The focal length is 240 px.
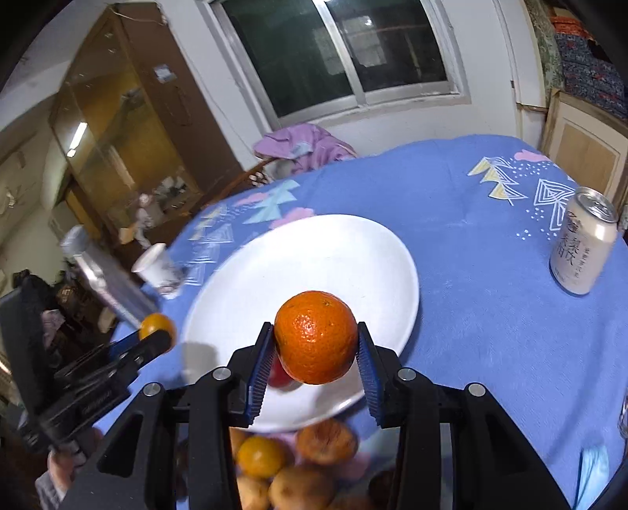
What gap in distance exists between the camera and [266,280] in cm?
30.8

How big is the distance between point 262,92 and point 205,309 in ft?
4.622

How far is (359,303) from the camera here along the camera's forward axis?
23.1 centimetres

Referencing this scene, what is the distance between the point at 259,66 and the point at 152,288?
1.382 meters

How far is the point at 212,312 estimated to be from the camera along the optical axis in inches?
11.28

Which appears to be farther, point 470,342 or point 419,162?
point 419,162

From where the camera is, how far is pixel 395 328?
176 mm

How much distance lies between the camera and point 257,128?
121.0 cm

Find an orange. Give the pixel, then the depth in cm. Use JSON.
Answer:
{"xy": [316, 336], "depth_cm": 9.9}

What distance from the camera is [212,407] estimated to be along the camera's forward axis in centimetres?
5.7

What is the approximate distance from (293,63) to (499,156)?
1.273m

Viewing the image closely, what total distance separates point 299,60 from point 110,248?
1836 millimetres

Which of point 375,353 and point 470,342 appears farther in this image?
point 470,342

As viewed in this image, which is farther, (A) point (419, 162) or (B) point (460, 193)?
(A) point (419, 162)

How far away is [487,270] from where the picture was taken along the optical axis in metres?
0.203

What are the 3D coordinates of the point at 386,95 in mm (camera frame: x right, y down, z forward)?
(385, -931, 1024)

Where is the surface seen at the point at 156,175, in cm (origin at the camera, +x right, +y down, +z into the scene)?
(-115.9, -67.1, 139.0)

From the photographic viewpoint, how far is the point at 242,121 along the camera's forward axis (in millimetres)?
1181
